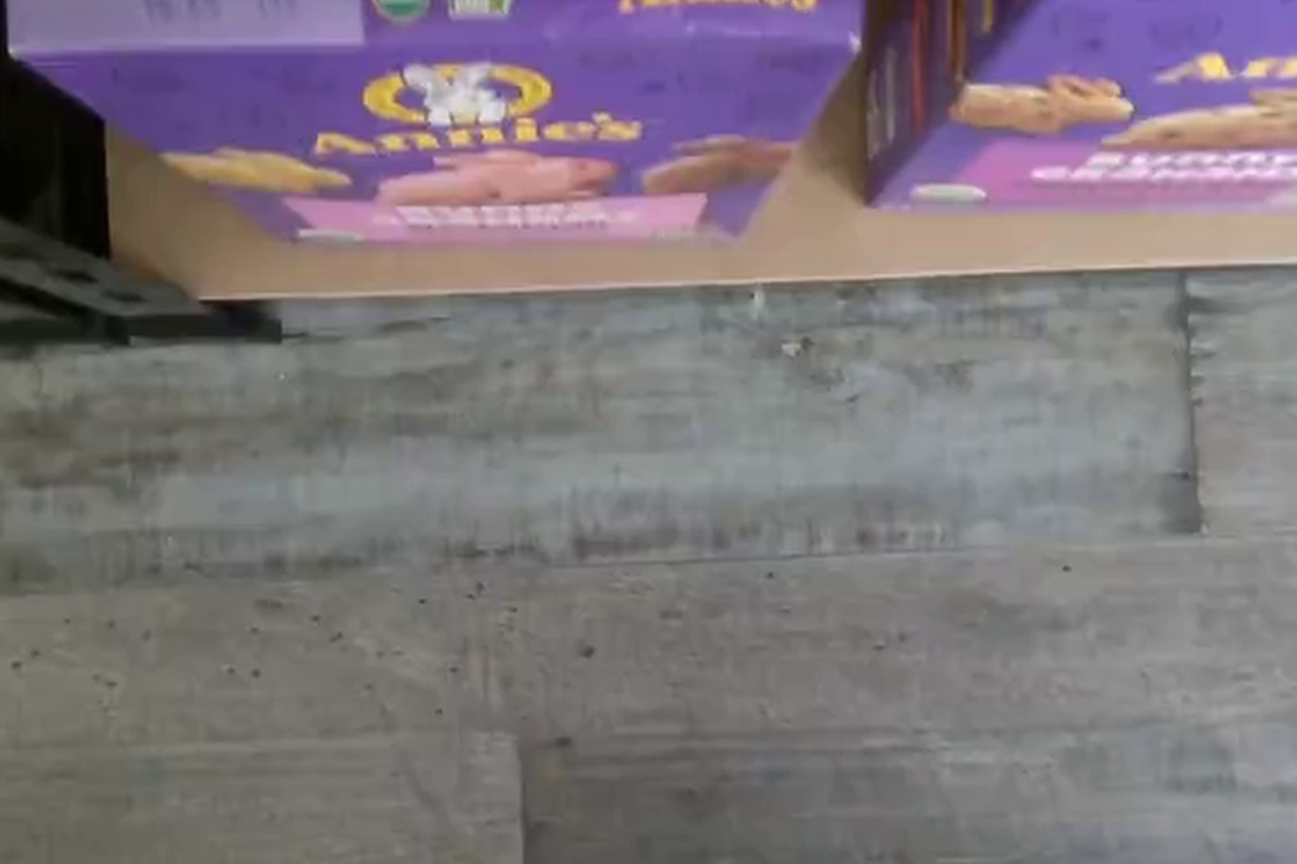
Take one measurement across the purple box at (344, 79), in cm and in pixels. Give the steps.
Real size ≈ 13.4 cm
Endpoints: (53, 79), (837, 79)
Size in the image = 837 − 53 = 784 px
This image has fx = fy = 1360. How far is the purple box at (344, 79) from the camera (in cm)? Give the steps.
Depth = focal length × real size ÷ size in the image = 1360 × 13.4 ÷ 784 = 23.2 cm
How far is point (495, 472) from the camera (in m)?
0.49
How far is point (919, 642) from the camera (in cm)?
48.0
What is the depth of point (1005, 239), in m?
0.41
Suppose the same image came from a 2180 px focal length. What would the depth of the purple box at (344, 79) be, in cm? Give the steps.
Depth = focal length × real size ÷ size in the image = 2180 × 13.4 ÷ 784 = 37.3 cm
